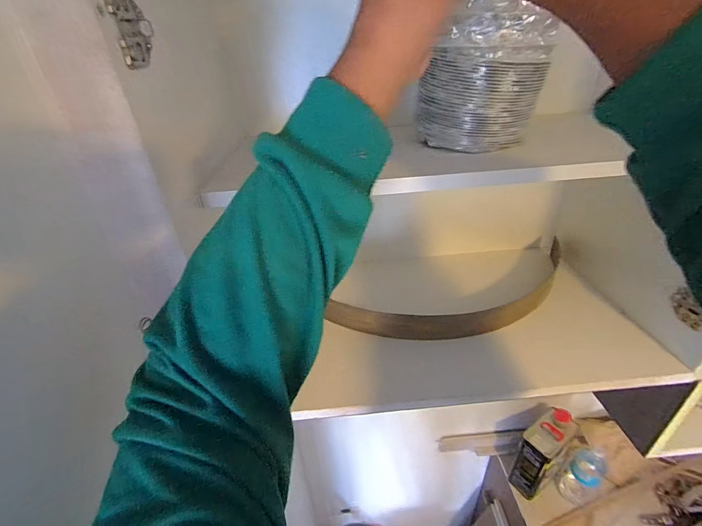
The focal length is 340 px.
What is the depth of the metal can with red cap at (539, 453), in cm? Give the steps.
Opposite edges: (565, 409), (516, 489)
Actual size ≈ 28.5 cm
Size in pixels = √((565 - 516)² + (489 - 409)²) = 94 px
Distance = focal length · actual size / size in pixels = 340 · 28.5 / 94 = 103.1 cm
